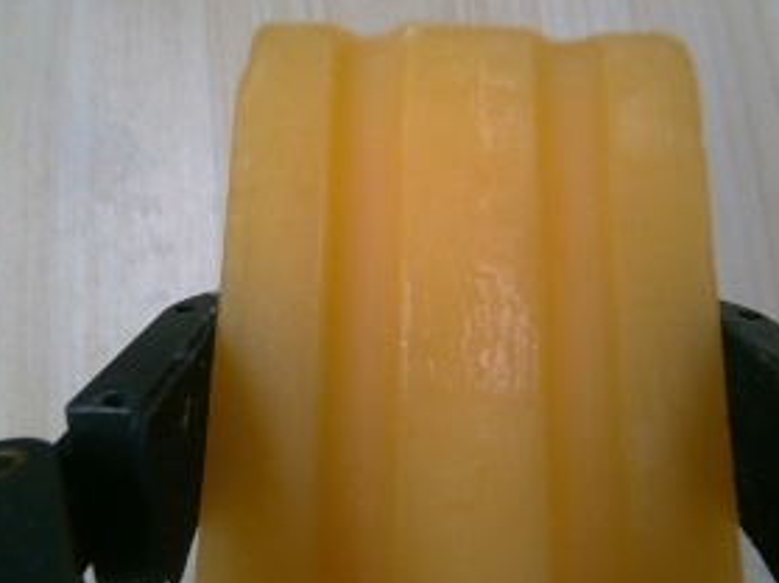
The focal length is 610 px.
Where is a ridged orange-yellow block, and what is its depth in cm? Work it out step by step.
Location: (467, 442)
Opposite edges: (221, 322), (716, 322)
Size in pixels = 716 - 221 = 495 px
Real size ≈ 6.3 cm
Depth = focal length × real size / size in pixels = 610 × 6.3 / 495 = 7.8 cm
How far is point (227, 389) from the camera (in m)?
0.077
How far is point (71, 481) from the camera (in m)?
0.064
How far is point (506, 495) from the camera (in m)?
0.071
